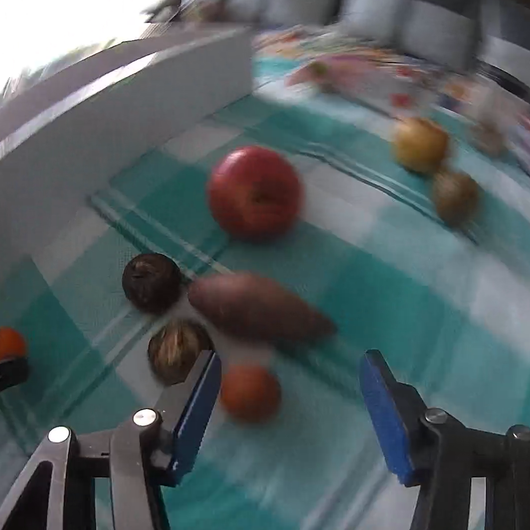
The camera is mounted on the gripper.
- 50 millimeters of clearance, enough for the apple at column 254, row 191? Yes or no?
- no
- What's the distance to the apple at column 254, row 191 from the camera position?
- It's about 186 millimeters away.
